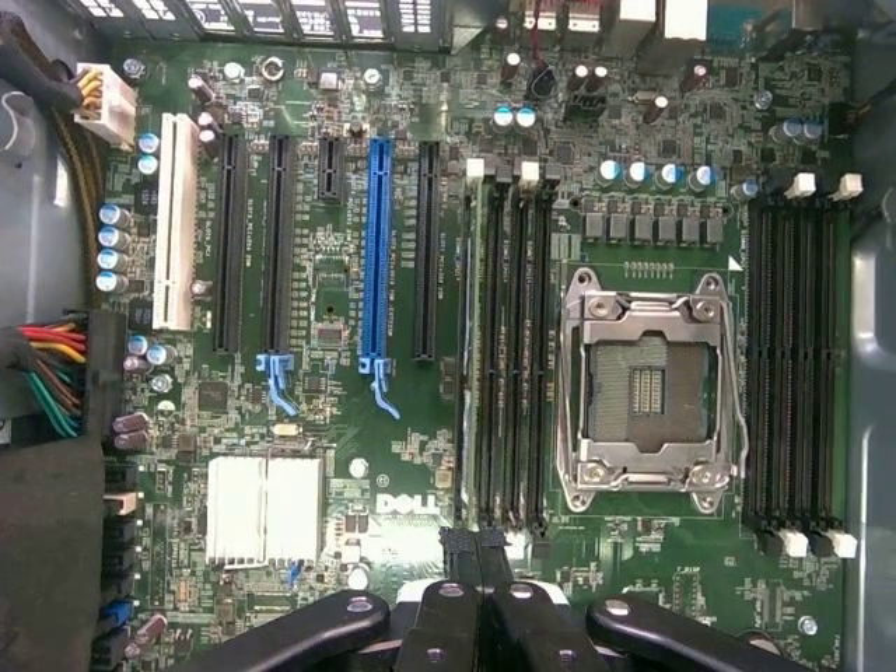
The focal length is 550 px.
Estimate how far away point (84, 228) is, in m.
0.224
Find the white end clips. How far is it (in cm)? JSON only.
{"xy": [476, 168], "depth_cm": 21.7}
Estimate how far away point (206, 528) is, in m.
0.228
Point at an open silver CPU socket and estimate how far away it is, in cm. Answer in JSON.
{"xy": [646, 380], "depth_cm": 23.4}
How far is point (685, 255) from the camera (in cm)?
23.8
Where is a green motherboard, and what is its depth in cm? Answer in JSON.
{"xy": [350, 462], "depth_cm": 23.1}
